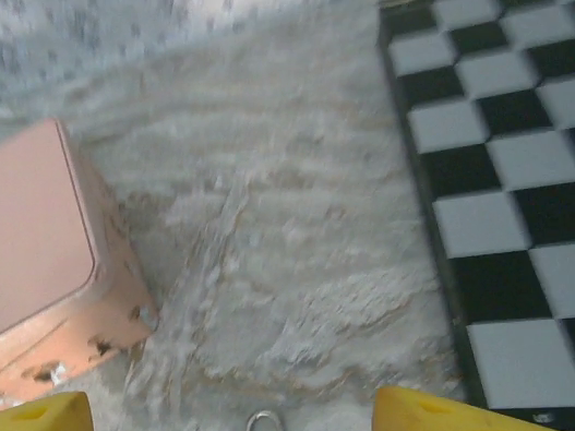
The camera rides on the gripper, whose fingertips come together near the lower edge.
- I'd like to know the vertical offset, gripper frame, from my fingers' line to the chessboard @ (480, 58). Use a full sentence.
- For the arm to point straight at the chessboard, its up/down shift in the gripper's own frame is 6.7 centimeters up.
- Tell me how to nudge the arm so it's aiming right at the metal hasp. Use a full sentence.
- The gripper is lined up with the metal hasp once it moves 2.4 centimeters right and 13.1 centimeters down.
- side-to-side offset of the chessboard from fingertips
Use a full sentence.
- Measured sideways from the fingers, the position of the chessboard is 18.1 centimeters right.
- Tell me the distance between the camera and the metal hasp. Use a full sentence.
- Looking through the camera, the metal hasp is about 26.0 centimeters away.
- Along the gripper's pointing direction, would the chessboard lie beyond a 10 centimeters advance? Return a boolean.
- true
